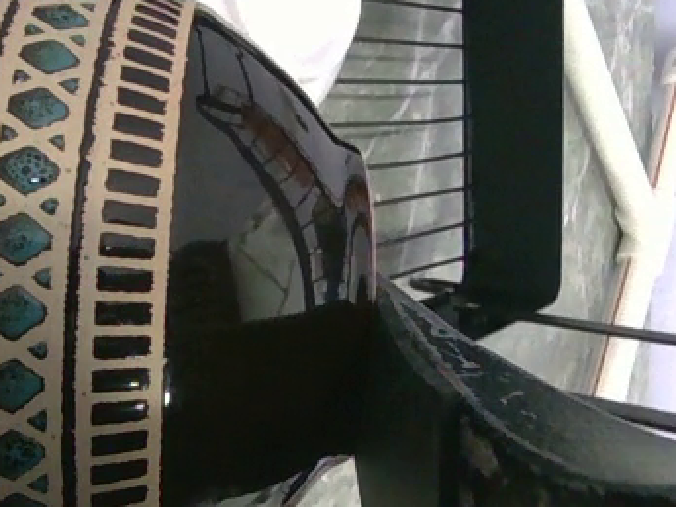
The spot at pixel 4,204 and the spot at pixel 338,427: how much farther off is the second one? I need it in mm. Roughly 35 mm farther from the camera.
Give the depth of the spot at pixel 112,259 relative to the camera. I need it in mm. 93 mm from the camera.
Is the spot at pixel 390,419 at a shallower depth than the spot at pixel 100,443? No.
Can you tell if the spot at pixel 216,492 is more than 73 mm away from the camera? Yes.
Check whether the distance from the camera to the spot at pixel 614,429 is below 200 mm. Yes.
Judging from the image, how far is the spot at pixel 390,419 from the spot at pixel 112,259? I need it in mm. 44 mm
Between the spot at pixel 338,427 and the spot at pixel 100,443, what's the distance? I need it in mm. About 39 mm.
